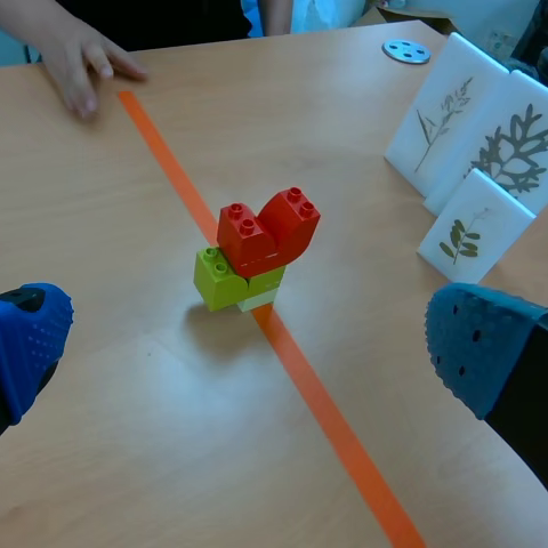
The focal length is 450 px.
Operator: Is the card at (482, 219)'s width bigger than 12 cm? Reply YES or NO.
Robot: NO
Operator: The card at (482, 219): how long?
Robot: 9.4 cm
